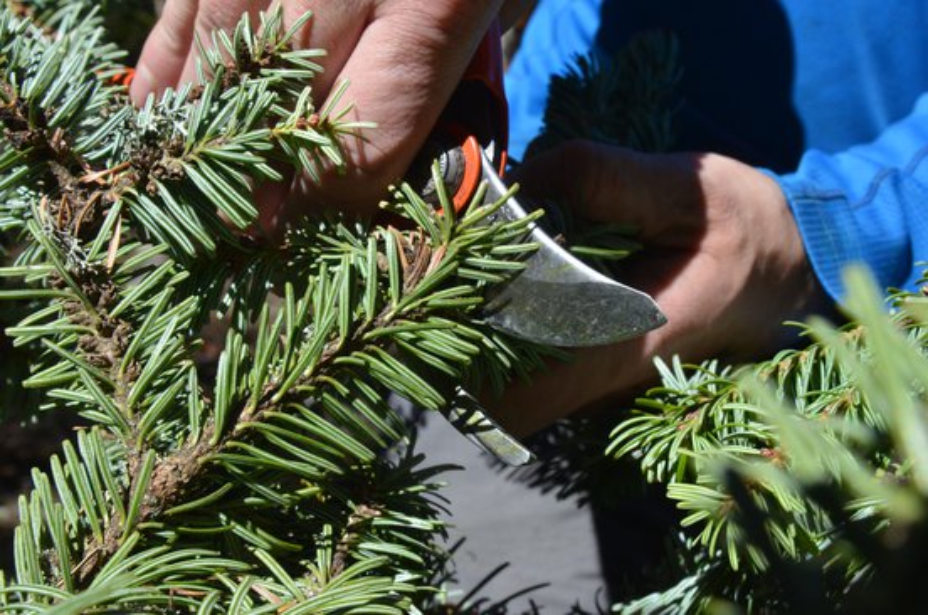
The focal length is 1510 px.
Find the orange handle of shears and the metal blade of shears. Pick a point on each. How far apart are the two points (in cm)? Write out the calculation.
Orange handle of shears: pixel (479, 115), depth ≈ 40.9 cm
Metal blade of shears: pixel (562, 293), depth ≈ 37.7 cm
Difference across the image ≈ 5.3 cm
Depth difference = 40.9 - 37.7 = 3.2 cm
Total distance = √(difference across the image² + depth difference²) = √(5.3² + 3.2²) = 6.2 cm
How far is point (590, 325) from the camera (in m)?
0.38
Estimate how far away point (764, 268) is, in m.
0.50
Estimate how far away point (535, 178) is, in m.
0.45
